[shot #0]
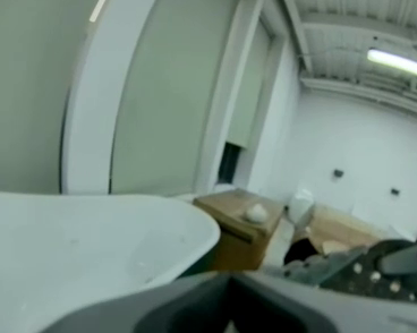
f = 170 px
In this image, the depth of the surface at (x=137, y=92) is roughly 0.9 meters.
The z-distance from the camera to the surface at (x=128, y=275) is 0.7 meters.
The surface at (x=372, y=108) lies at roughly 2.3 meters from the camera.
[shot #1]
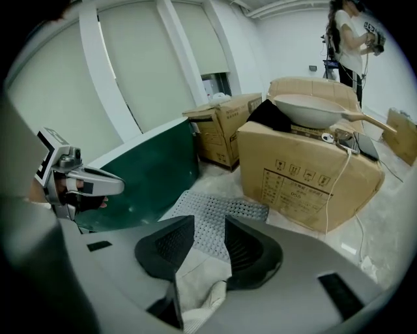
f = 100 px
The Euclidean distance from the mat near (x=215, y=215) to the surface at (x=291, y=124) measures 0.6 meters.
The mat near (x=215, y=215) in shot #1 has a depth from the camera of 0.6 meters.
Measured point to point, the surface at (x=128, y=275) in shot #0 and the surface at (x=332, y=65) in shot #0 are 3.9 meters apart.
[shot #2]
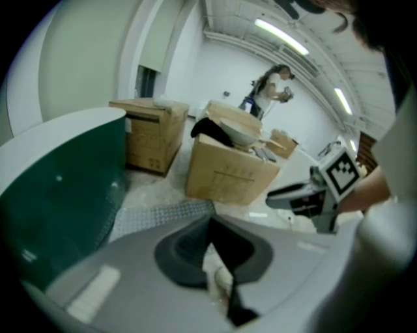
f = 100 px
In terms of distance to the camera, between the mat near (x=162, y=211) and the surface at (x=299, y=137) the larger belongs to the surface at (x=299, y=137).
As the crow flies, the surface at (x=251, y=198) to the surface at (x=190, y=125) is 2.2 meters.
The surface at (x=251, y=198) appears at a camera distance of 0.7 meters.
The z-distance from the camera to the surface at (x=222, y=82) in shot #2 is 2.3 meters.
